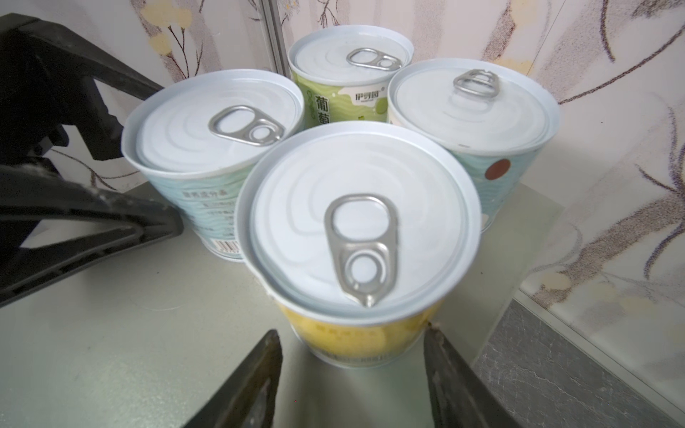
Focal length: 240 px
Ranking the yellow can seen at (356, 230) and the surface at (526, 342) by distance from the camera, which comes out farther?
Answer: The surface at (526, 342)
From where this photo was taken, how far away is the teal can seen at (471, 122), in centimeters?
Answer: 11 centimeters
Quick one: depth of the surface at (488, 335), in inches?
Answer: 4 inches
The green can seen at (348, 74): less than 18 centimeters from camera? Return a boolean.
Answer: True
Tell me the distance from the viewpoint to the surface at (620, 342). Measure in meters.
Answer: 0.41 meters
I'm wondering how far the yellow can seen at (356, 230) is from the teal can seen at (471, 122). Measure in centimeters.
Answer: 7 centimeters
